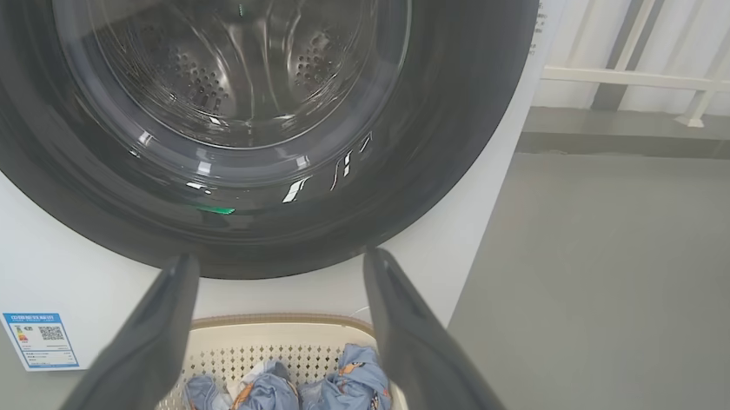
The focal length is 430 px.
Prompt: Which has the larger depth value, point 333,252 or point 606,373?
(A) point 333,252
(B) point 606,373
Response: B

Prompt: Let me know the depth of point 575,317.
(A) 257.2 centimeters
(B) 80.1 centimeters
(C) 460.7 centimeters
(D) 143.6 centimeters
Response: B

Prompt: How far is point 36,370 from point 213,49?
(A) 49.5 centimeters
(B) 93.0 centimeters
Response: A

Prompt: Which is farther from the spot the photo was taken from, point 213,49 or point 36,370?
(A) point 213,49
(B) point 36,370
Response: B

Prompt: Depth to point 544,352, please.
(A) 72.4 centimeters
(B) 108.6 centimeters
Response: A

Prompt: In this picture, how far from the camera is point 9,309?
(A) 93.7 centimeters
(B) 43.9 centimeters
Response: B

